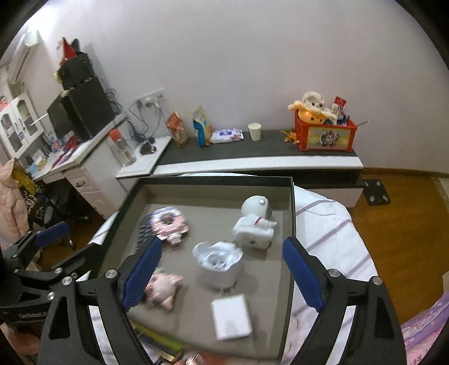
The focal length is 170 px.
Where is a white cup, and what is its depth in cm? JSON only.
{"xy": [254, 128], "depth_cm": 91.0}
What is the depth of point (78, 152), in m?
0.75
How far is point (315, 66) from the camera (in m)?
0.66
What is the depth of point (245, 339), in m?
0.15
